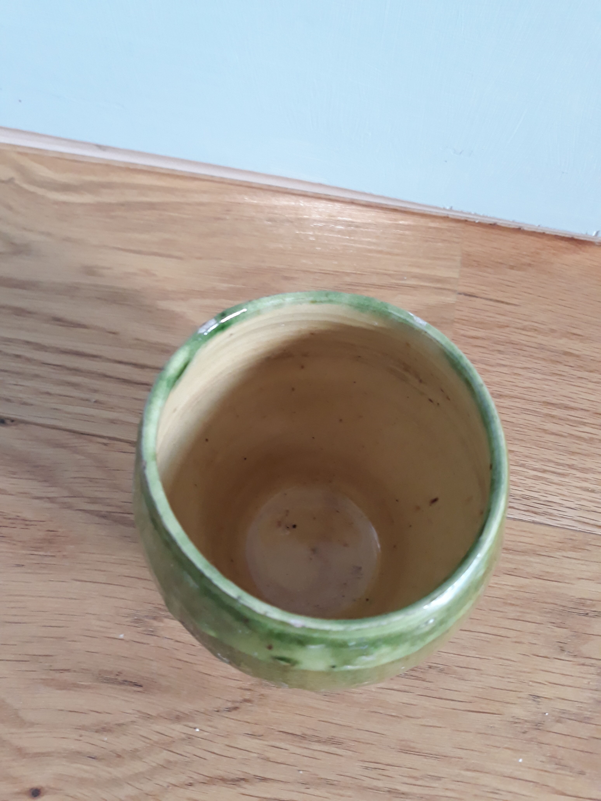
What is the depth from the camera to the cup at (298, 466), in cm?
22.5
